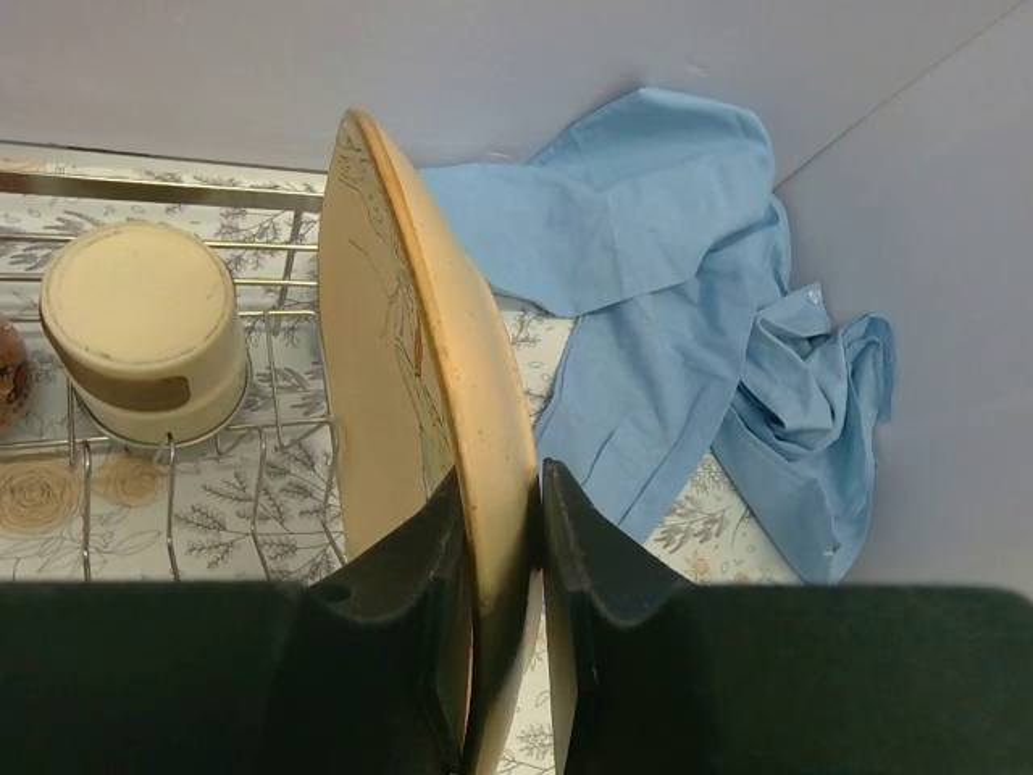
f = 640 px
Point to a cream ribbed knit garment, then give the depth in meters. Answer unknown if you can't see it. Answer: unknown
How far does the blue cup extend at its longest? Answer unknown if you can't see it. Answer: unknown
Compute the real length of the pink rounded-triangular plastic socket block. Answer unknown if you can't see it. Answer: unknown
